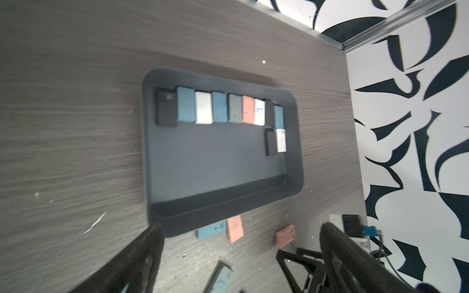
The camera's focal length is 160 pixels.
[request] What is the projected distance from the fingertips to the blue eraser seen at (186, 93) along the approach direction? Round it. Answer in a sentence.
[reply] Measured along the approach axis, the fingertips are short of the blue eraser seen at (186, 93) by 18 centimetres.
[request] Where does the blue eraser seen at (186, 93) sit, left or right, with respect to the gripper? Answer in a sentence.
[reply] To center on the blue eraser seen at (186, 93), the arm must translate left.
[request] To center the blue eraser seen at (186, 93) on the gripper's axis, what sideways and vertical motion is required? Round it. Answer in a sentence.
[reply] In the gripper's own frame, pointing the fingers straight at the blue eraser seen at (186, 93) calls for a shift of 7 centimetres left and 4 centimetres up.
